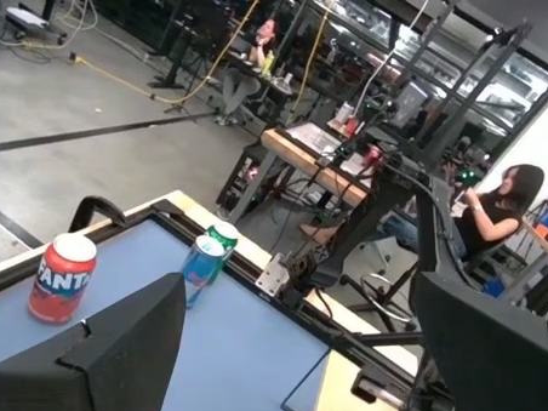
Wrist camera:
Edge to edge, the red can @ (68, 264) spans 6.2 cm.
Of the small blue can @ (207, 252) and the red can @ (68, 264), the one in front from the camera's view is the red can.
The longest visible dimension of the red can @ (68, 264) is 12.8 cm.
